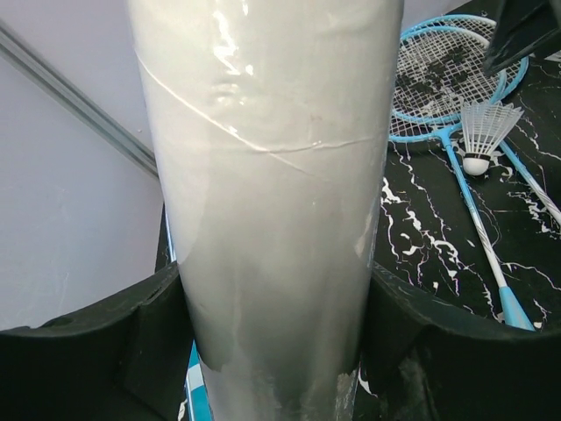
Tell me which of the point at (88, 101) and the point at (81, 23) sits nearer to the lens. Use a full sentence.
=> Checking the point at (88, 101) against the point at (81, 23), the one with less depth is the point at (81, 23).
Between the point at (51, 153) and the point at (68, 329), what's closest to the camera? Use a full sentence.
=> Measured from the camera, the closer of the point at (51, 153) and the point at (68, 329) is the point at (68, 329).
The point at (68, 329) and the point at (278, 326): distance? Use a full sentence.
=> The 3D distance between the point at (68, 329) and the point at (278, 326) comes to 4.9 centimetres.
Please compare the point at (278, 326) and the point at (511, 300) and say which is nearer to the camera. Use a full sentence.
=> Measured from the camera, the closer of the point at (278, 326) and the point at (511, 300) is the point at (278, 326).
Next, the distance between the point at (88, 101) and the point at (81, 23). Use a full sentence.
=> The Euclidean distance from the point at (88, 101) to the point at (81, 23) measures 13.7 centimetres.
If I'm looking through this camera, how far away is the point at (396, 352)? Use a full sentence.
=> The camera's distance to the point at (396, 352) comes out to 8.8 centimetres.
